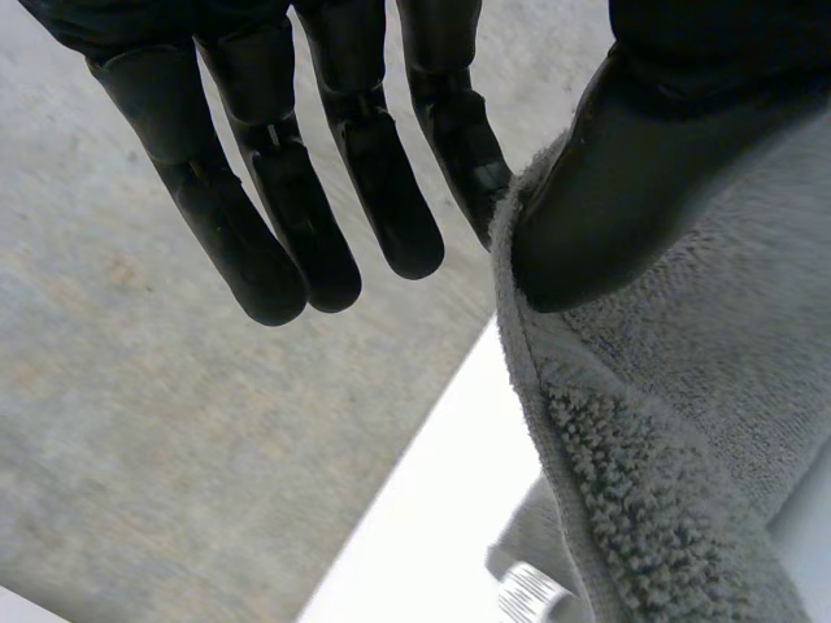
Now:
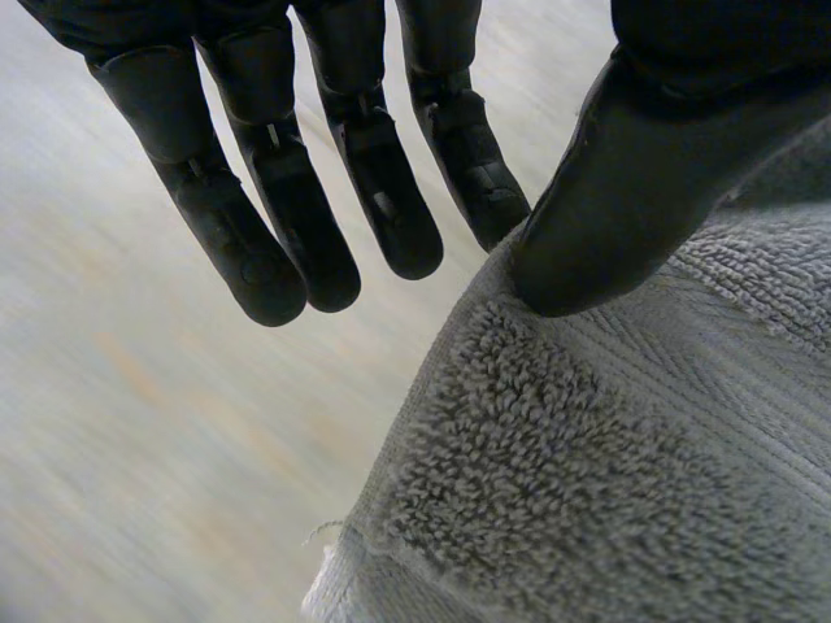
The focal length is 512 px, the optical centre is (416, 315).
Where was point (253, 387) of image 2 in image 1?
[19, 227]
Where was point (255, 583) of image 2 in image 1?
[55, 395]
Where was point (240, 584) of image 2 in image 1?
[40, 397]
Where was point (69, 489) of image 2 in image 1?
out of view
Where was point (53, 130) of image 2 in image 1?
out of view
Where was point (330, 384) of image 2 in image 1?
[102, 221]
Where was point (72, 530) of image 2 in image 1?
out of view
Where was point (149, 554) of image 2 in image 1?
out of view
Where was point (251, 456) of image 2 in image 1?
[29, 290]
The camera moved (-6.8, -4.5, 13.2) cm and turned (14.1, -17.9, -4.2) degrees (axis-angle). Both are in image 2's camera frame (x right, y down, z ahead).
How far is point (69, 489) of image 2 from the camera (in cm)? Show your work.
In image 1: out of view, so can't triangulate
Depth by eye ≈ 49.4 cm
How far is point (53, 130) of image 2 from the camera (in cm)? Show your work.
In image 1: out of view, so can't triangulate
Depth by eye ≈ 62.5 cm
